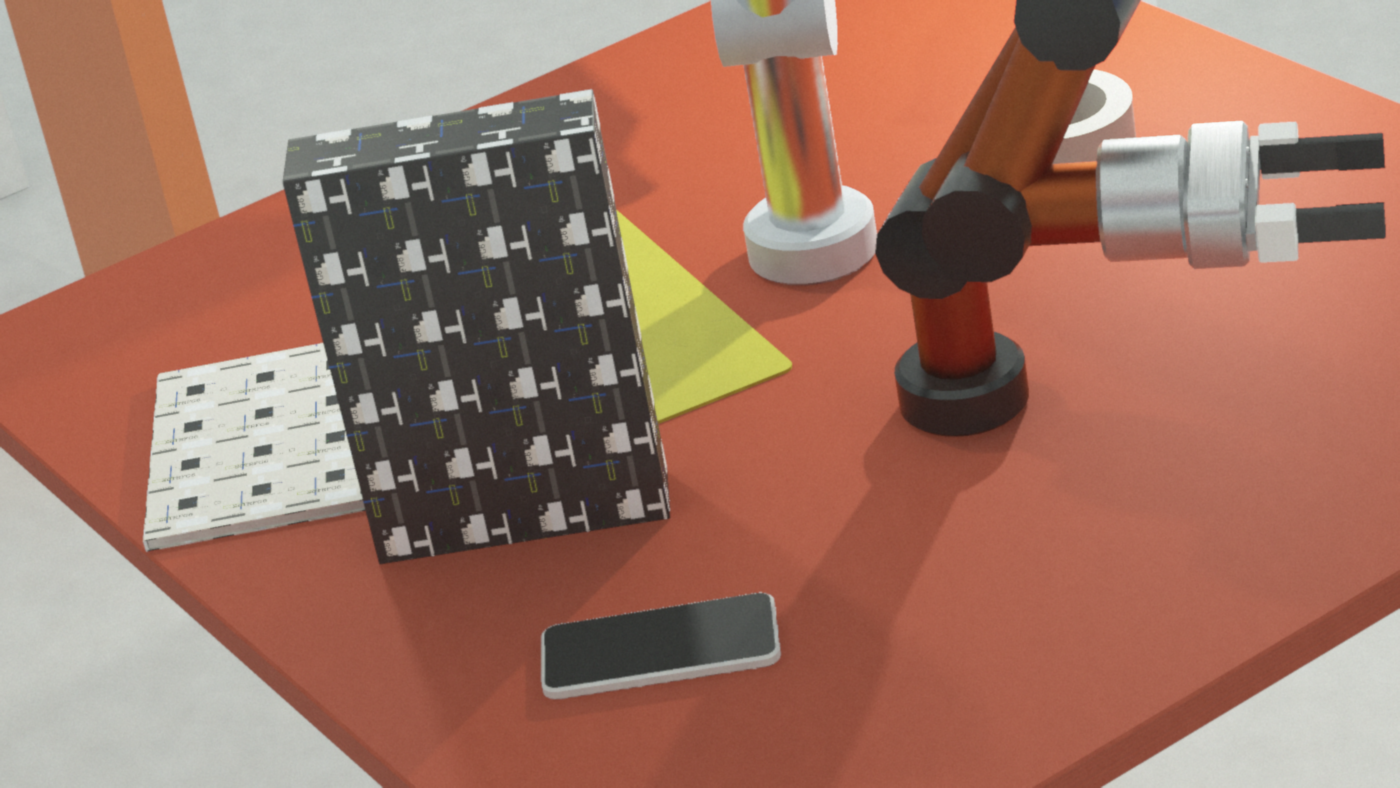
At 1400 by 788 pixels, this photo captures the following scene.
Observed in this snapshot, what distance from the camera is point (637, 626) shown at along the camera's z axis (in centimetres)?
203.3

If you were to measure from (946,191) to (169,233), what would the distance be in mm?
2084

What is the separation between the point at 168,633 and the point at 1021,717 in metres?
1.96

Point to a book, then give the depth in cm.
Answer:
(247, 449), 228.3 cm

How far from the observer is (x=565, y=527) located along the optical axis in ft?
7.03

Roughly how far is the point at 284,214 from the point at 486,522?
541mm

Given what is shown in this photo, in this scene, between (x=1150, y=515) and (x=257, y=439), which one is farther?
(x=257, y=439)

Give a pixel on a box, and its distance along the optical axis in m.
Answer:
[479,326], 2.064 m

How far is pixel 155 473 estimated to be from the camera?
2276 millimetres

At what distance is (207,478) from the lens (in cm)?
225.9

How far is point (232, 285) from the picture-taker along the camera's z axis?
8.233 feet

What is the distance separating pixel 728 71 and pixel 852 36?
10.6cm

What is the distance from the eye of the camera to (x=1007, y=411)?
7.111 feet

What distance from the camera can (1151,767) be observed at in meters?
3.24

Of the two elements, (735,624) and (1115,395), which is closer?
(735,624)

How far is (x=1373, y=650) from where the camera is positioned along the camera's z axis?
131.56 inches

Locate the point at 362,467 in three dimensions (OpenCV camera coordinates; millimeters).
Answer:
(-213, 46, 2113)

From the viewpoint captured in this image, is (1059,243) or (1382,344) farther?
(1382,344)

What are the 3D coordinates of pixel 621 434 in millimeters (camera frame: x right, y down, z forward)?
(-49, 25, 2108)
